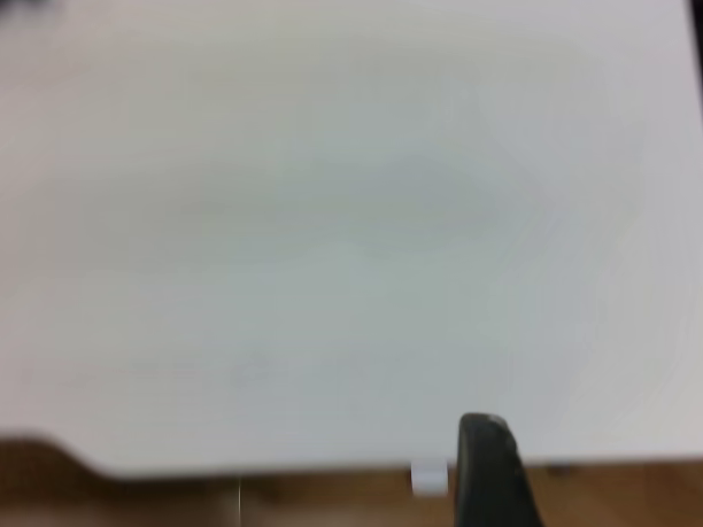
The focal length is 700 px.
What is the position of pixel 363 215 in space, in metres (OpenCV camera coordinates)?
(0.008, -0.033, 0.477)

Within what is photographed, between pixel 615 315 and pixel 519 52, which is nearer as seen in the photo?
pixel 615 315

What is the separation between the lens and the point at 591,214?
1.564 feet

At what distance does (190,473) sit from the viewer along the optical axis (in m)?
0.424

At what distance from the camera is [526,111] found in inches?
19.66

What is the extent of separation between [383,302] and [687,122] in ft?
0.822

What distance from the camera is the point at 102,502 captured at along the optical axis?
0.434 m

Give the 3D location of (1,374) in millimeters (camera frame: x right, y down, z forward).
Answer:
(-221, 71, 443)

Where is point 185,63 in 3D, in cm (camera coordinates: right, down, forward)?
(-12.0, -14.5, 51.0)

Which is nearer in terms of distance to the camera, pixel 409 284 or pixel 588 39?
pixel 409 284

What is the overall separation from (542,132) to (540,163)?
0.94 inches

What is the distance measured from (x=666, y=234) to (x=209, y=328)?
0.309 meters

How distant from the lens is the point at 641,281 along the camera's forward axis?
0.462 m

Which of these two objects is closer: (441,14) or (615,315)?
(615,315)

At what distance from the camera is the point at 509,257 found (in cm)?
46.8

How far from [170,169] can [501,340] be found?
0.252 meters

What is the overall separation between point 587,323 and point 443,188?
0.424 feet

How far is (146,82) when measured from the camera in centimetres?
50.5

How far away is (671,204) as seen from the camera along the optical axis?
47.9 cm

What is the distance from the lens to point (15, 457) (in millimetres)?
432

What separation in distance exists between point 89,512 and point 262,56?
33.0 cm
